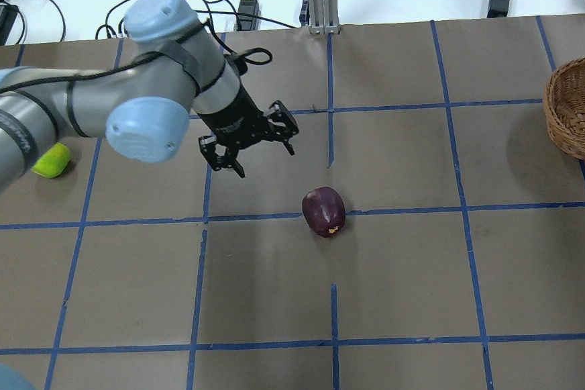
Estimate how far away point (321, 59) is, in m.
1.040
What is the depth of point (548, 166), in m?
0.902
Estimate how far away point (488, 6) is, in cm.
116.8
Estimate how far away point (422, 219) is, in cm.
86.8
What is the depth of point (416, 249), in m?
0.843
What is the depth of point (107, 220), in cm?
90.4
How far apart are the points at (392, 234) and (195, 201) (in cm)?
38.4
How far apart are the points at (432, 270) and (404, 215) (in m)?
0.115
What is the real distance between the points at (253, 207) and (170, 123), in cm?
42.0
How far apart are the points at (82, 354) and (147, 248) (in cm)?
20.9
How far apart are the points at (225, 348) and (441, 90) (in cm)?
67.2
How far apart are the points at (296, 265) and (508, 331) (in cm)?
37.5
